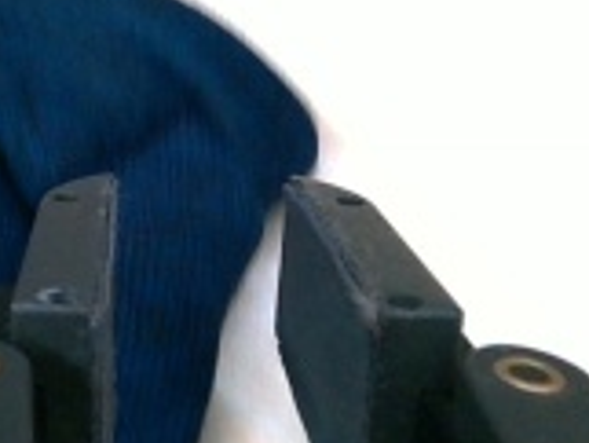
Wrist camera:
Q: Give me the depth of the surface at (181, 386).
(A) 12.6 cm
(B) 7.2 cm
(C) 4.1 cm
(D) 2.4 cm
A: (A) 12.6 cm
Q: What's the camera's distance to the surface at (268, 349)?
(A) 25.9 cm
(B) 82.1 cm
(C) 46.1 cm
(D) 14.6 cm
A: (D) 14.6 cm
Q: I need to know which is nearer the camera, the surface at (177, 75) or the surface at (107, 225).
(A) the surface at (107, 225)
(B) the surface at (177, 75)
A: (A) the surface at (107, 225)
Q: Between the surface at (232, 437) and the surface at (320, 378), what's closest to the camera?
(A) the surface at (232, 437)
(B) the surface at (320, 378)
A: (B) the surface at (320, 378)
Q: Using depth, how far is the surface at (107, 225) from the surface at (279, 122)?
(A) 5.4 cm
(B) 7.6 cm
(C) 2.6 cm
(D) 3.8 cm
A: (B) 7.6 cm
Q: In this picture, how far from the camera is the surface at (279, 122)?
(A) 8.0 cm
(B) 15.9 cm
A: (B) 15.9 cm
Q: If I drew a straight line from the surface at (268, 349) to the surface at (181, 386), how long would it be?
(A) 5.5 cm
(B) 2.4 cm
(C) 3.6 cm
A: (B) 2.4 cm
